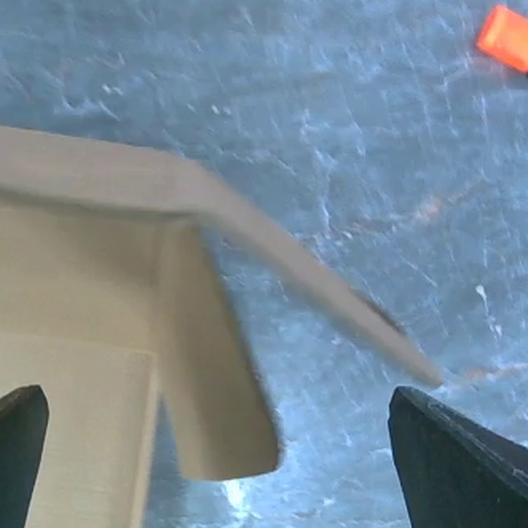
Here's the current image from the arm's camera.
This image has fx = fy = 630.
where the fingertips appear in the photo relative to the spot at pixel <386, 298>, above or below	below
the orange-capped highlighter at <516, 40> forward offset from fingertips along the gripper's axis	26.3 cm
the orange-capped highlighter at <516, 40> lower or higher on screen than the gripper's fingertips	higher
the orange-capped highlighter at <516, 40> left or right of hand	right
